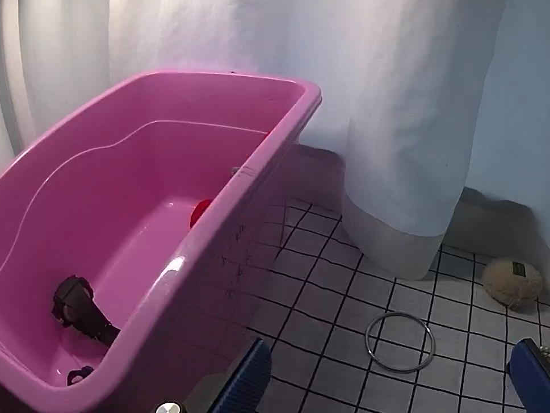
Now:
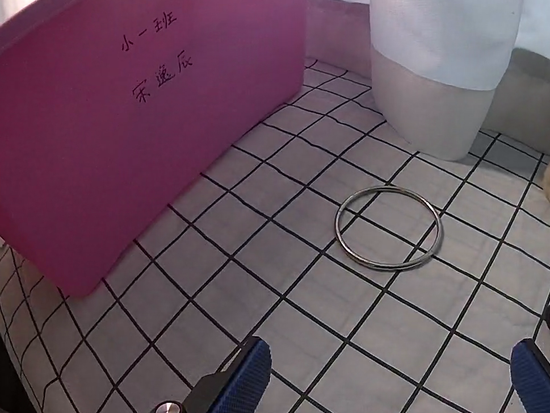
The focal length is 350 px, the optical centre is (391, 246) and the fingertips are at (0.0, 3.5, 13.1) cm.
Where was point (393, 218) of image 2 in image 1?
[400, 334]
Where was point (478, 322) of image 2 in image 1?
[472, 386]
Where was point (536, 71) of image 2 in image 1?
[468, 199]
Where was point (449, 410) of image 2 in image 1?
out of view
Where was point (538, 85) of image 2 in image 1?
[468, 208]
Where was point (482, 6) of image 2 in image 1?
[445, 181]
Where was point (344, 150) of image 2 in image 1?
[347, 288]
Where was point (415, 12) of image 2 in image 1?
[399, 189]
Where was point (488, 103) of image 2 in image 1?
[442, 238]
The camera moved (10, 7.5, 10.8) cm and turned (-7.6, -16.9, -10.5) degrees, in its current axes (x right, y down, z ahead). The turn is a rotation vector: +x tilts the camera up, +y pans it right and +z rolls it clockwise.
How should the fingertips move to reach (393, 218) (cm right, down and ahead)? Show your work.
In image 1: (400, 334)
Lens distortion: small
Without the rotation = (400, 334) rotated by (7.6, 16.9, 10.5) degrees = (492, 299)
Shift in x = 492 − 393 = 99 px
Pixels from centre = 492 − 391 = 101 px
Depth = (focal length × move right − pixels from centre × move ahead) / shift = (350 × 10 − 101 × 10.8) / 99 = (3500 − 1090.8) / 99 = 2409.2 / 99 = 24.3 cm
Right of the camera = (x − centre x) × depth / focal length = (393 − 391) × 24.3 / 350 = 0.1 cm
Down from the camera = (y − centre y) × depth / focal length = (218 − 246) × 24.3 / 350 = -1.9 cm
From the fingertips = (right, down, depth) − fingertips = (0.1, -1.9, 24.3) − (0.0, 3.5, 13.1) = (0.1, -5.4, 11.2) cm
Between the fingers? no
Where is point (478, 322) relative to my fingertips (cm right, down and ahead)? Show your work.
In image 1: (472, 386)
Lens distortion: large, but it mostly cancels out here
Without the rotation = (472, 386) rotated by (7.6, 16.9, 10.5) degrees = (559, 369)
Shift in x = 559 − 478 = 81 px
Pixels from centre = 559 − 391 = 168 px
Depth = (focal length × move right − pixels from centre × move ahead) / shift = (350 × 10 − 168 × 10.8) / 81 = (3500 − 1814.4) / 81 = 1685.6 / 81 = 20.8 cm
Right of the camera ≈ 5.4 cm
Down from the camera ≈ 4.7 cm
From the fingertips = (right, down, depth) − fingertips = (5.4, 4.7, 20.8) − (0.0, 3.5, 13.1) = (5.4, 1.2, 7.7) cm
Between the fingers? no
